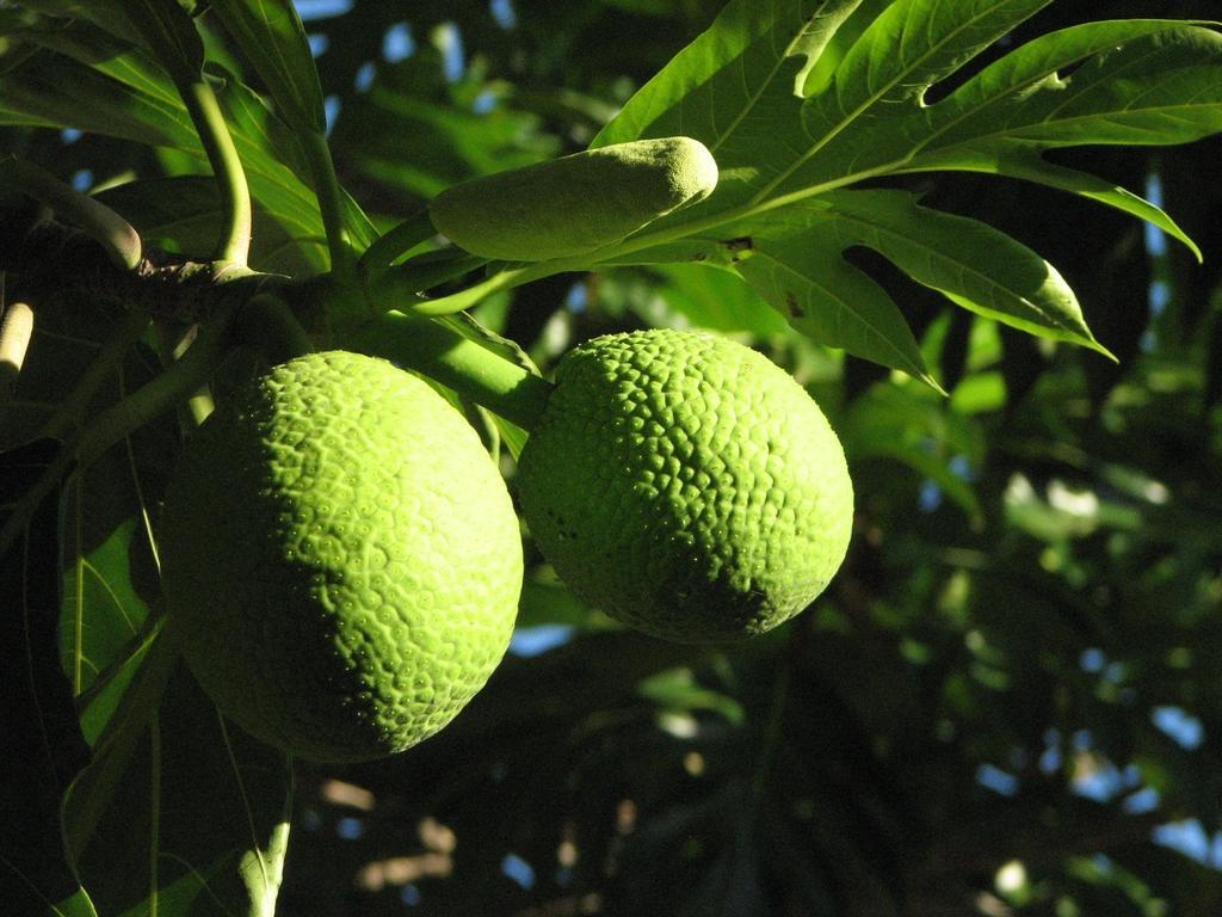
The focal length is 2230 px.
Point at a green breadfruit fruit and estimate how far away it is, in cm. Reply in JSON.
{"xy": [340, 557], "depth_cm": 80.1}
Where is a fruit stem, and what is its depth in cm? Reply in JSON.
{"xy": [455, 363], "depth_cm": 91.3}
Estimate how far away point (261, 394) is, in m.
0.844
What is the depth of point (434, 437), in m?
0.833
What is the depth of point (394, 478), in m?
0.813
